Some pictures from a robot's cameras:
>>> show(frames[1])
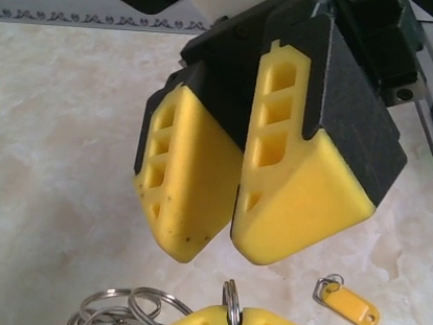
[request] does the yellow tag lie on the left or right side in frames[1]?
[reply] right
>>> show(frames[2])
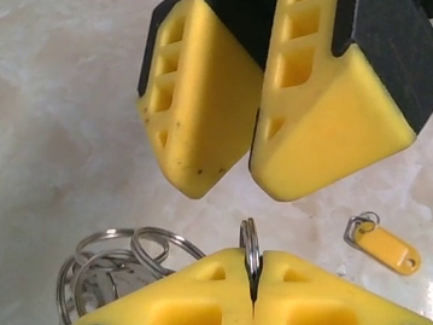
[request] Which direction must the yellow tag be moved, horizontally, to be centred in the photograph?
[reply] left
